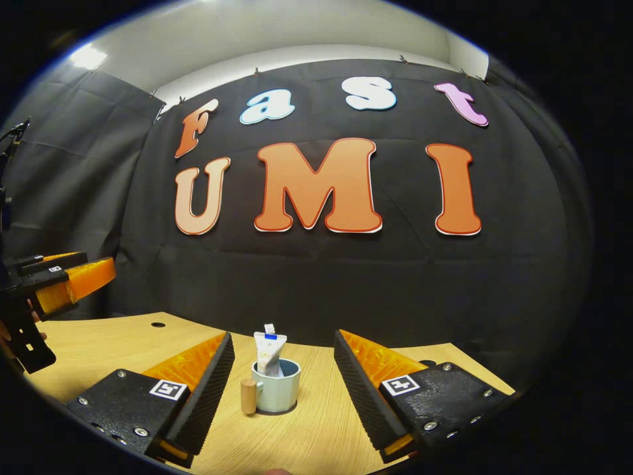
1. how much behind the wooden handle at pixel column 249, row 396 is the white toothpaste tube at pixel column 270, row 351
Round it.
about 6 cm
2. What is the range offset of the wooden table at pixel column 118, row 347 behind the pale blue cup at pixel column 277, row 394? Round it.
about 6 cm
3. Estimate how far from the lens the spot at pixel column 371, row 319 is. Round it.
about 53 cm
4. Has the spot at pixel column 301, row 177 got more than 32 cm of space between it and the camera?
yes
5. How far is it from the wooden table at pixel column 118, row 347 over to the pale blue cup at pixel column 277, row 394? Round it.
about 45 cm
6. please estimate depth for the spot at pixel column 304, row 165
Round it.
about 59 cm
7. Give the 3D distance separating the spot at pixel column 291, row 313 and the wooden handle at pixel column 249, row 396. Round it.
about 40 cm
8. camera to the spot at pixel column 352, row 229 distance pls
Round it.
about 55 cm
